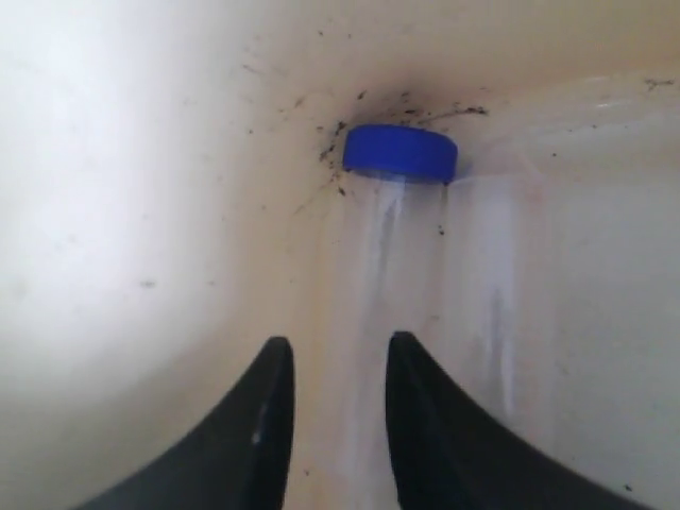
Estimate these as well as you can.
- Estimate, in the real 3D scene, the distance from the spot at pixel (x=439, y=272) to the spot at pixel (x=445, y=192). Report lengths in m. Reply in plain English.
- Straight-line distance, the spot at pixel (x=439, y=272) to the spot at pixel (x=445, y=192): 0.026m.
- Point to a blue-capped tube, then give the depth in m. It may not be in the frame, in which case answer null.
- (x=398, y=244), 0.172m
- Is the gap between the camera and the spot at pixel (x=544, y=266) smaller than 0.33m? Answer yes or no.
- yes
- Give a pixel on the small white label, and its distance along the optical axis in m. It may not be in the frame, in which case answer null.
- null
